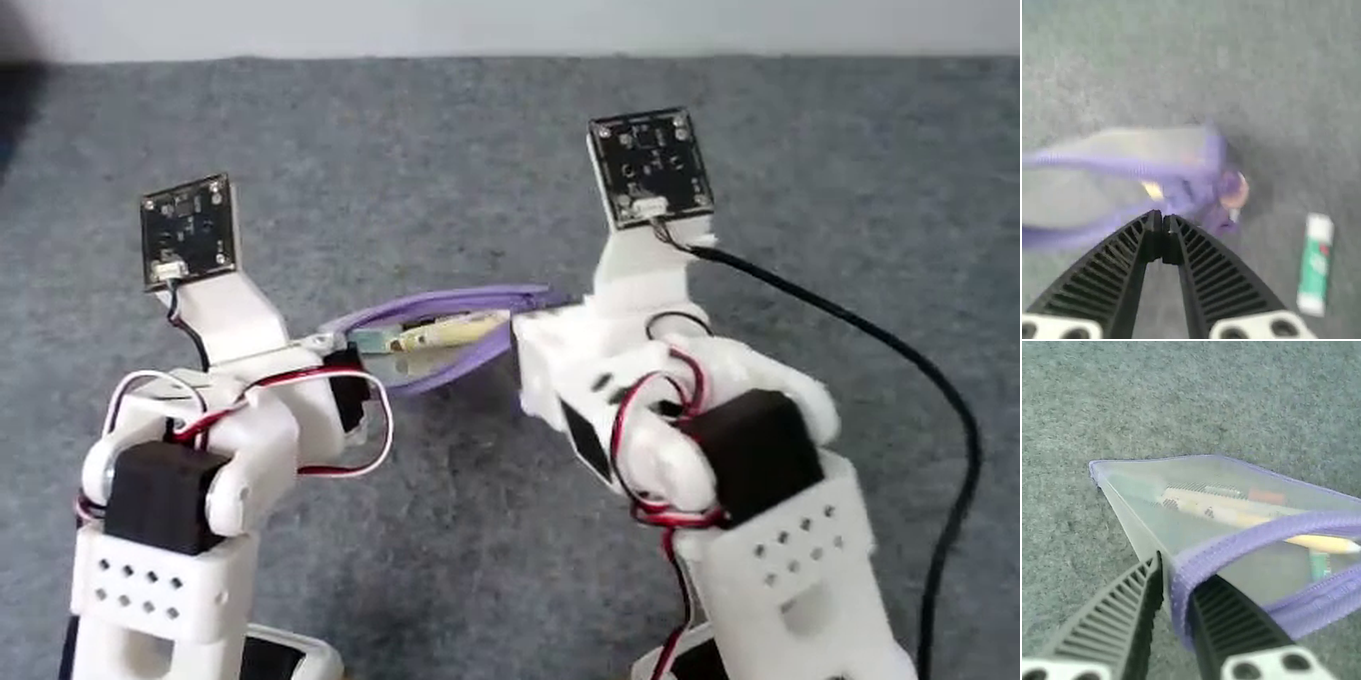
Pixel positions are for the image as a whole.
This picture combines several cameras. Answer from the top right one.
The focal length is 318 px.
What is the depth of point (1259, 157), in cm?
33.4
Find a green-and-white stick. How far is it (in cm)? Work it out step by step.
Position in the image: (1314, 264)
Opposite edges: (1309, 314), (1321, 214)
Span in pixels = √((1321 - 1309)² + (314 - 214)²) = 101 px
Actual span ≈ 8.9 cm
Depth = focal length · actual span / span in pixels = 318 · 8.9 / 101 = 28.0 cm
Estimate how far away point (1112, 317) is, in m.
0.08
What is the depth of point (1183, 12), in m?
0.43
